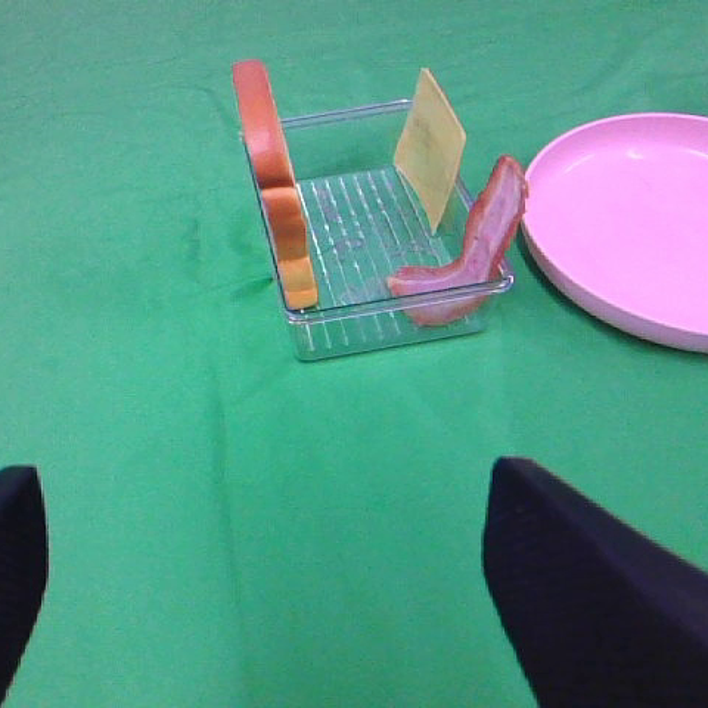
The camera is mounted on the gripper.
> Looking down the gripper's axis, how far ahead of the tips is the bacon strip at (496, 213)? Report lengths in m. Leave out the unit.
0.32
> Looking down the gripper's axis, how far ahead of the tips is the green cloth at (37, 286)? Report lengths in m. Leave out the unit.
0.38
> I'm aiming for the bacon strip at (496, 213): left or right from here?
right
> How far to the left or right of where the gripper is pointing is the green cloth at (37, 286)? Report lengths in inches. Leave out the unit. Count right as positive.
-6
